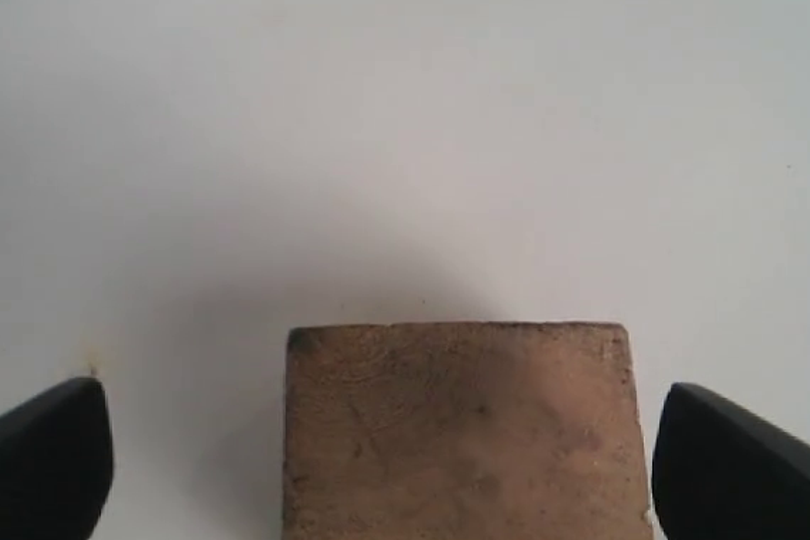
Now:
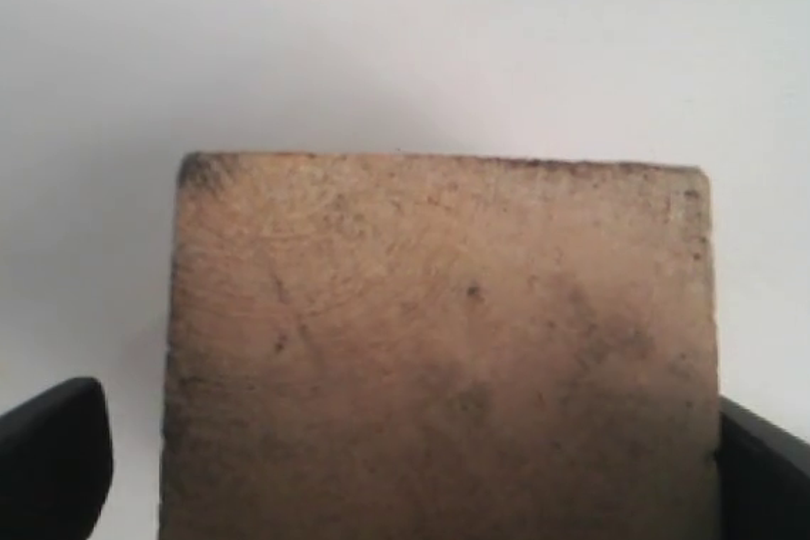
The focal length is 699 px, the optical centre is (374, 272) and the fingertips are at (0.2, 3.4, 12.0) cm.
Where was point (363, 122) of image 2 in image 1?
[394, 272]
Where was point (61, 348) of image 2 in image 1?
[166, 444]
